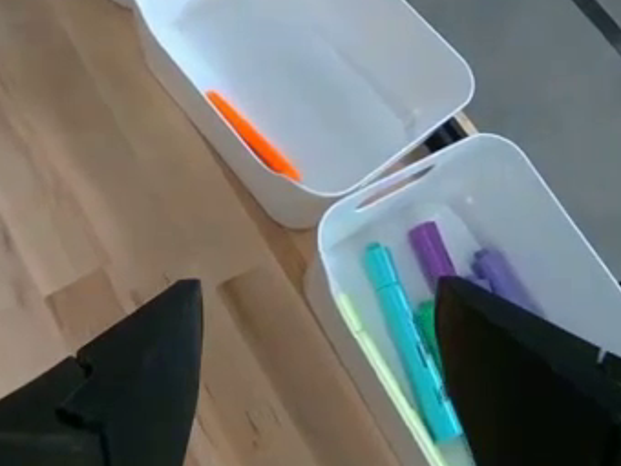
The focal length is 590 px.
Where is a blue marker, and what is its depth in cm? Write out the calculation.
Location: (419, 366)
Endpoints: (370, 246), (448, 439)
Size in pixels = √((448 − 370)² + (439 − 246)²) = 208 px
Real size ≈ 11.7 cm
Distance = focal length × real size / size in pixels = 590 × 11.7 / 208 = 33.2 cm
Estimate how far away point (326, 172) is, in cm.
40.2
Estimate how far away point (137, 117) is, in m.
0.398
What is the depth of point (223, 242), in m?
0.373
